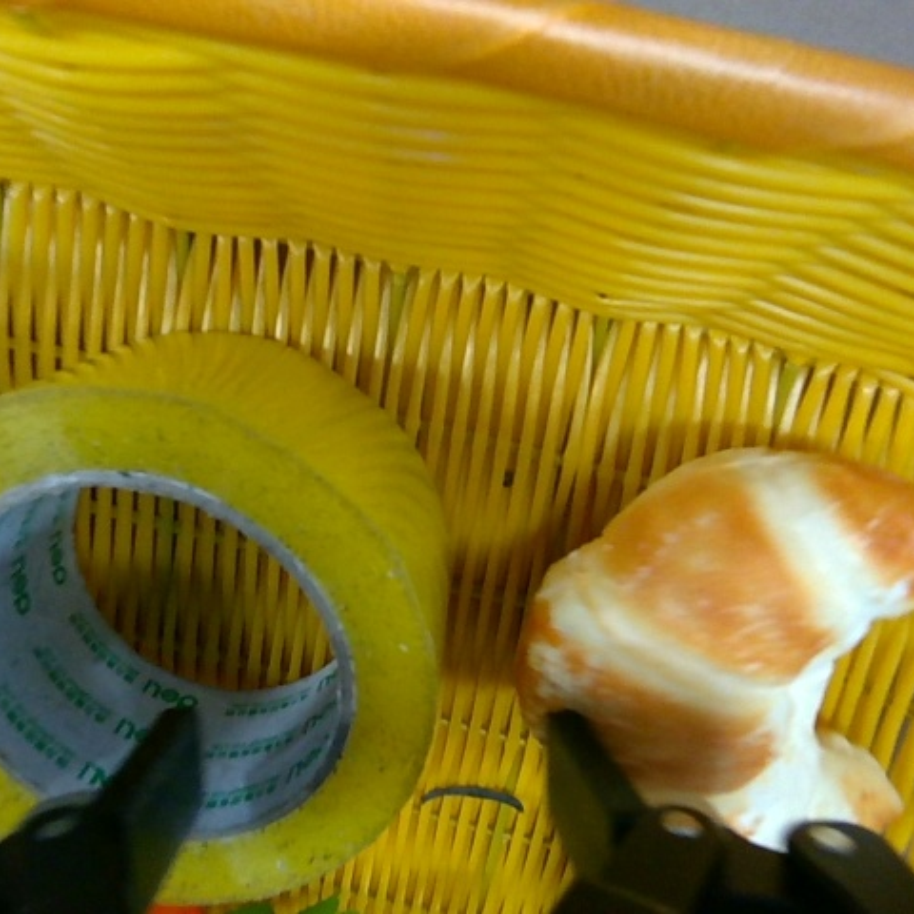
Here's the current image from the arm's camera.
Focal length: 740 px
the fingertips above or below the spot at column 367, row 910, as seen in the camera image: above
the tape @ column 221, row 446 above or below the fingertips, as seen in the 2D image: above
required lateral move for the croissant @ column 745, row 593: right
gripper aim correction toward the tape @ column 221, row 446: left: 23 mm, up: 67 mm
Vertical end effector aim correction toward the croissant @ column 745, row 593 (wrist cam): up
